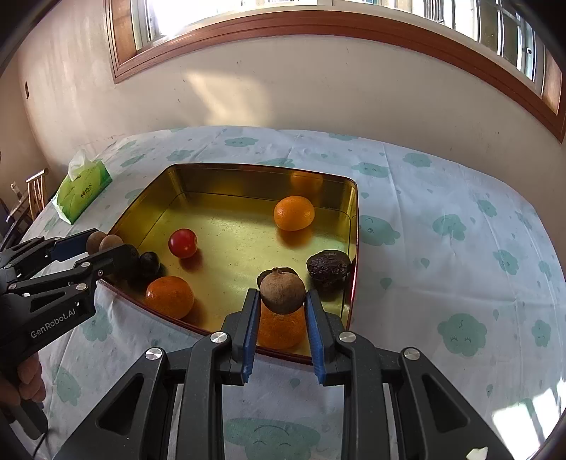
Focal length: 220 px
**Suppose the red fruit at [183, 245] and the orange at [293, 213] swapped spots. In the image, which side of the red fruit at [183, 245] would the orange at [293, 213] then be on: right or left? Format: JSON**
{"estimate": "left"}

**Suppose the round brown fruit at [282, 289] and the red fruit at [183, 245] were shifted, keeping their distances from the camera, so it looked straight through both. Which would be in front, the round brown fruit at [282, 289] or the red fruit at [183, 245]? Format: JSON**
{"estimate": "the round brown fruit"}

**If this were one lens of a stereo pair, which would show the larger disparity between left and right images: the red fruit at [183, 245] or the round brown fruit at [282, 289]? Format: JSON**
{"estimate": "the round brown fruit"}

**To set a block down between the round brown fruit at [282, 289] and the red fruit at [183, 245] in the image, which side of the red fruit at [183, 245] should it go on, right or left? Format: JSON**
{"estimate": "right"}

